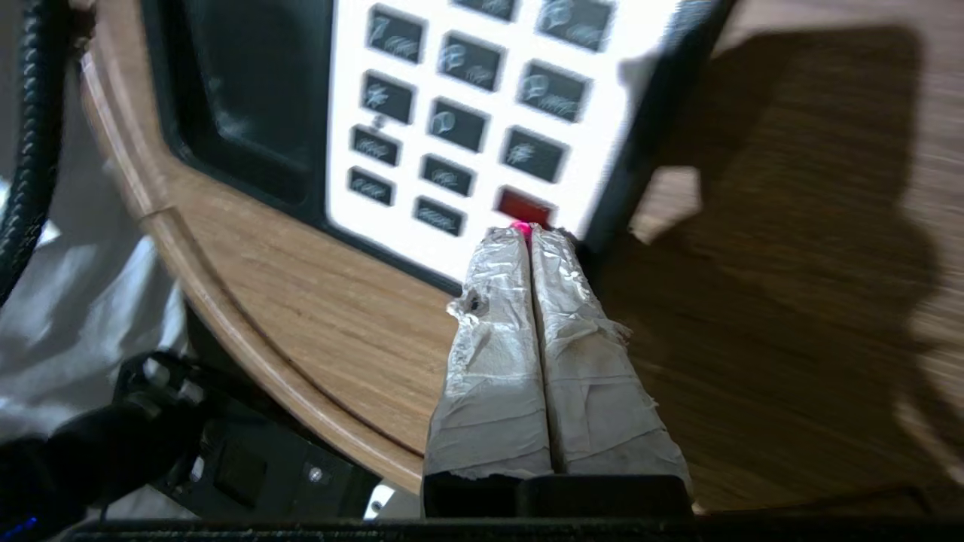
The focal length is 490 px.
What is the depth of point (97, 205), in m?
0.518
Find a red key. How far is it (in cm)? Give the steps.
Pixel: (523, 205)
Edge pixels: (500, 197), (549, 222)
Size in the image = sqrt((549 - 500)^2 + (222 - 197)^2) = 55 px
True size: about 1.3 cm
Depth = focal length * true size / size in the image = 490 * 1.3 / 55 = 11.6 cm
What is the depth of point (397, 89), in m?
0.113
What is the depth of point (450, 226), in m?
0.127
